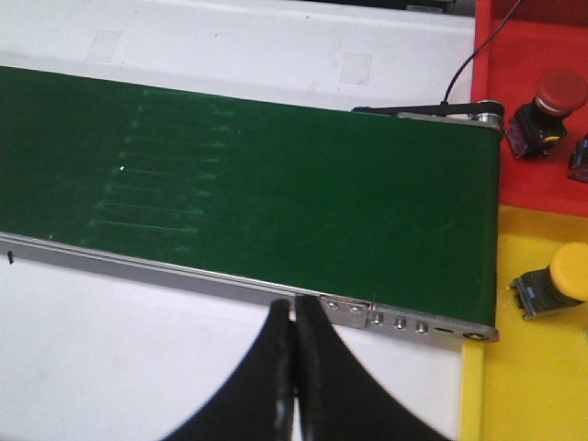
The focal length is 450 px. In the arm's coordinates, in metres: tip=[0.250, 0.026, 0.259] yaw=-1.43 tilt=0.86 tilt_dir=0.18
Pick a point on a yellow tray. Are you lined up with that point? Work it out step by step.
Yellow tray: at (525, 380)
Going straight down, the gripper lands at: (322, 414)
Gap right in the picture ≈ 0.147 m
Gap up in the picture ≈ 0.019 m
Picture right, in the arm's axes = (cos(yaw), sin(yaw)) = (cos(-1.43), sin(-1.43)) = (0.140, -0.990)
Picture up, in the arm's axes = (-sin(yaw), cos(yaw)) = (0.990, 0.140)
Move = gap right × picture right + gap up × picture up = 0.147 × (0.140, -0.990) + 0.019 × (0.990, 0.140) = (0.039, -0.143) m
New position = tip + move = (0.250, 0.026) + (0.039, -0.143) = (0.289, -0.117) m
Distance to move = √(0.039² + (-0.143)²) = 0.148 m
Lined up (within 0.02 m)? 0.148 ≥ 0.02, so no
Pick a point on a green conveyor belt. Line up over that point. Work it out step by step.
Green conveyor belt: at (368, 207)
Going straight down, the gripper lands at: (322, 414)
Gap right in the picture ≈ 0.041 m
Gap up in the picture ≈ 0.127 m
Picture right, in the arm's axes = (cos(yaw), sin(yaw)) = (cos(-1.43), sin(-1.43)) = (0.140, -0.990)
Picture up, in the arm's axes = (-sin(yaw), cos(yaw)) = (0.990, 0.140)
Move = gap right × picture right + gap up × picture up = 0.041 × (0.140, -0.990) + 0.127 × (0.990, 0.140) = (0.131, -0.023) m
New position = tip + move = (0.250, 0.026) + (0.131, -0.023) = (0.381, 0.003) m
Distance to move = √(0.131² + (-0.023)²) = 0.133 m
Already lined up (within 0.02 m)? 0.133 ≥ 0.02, so no
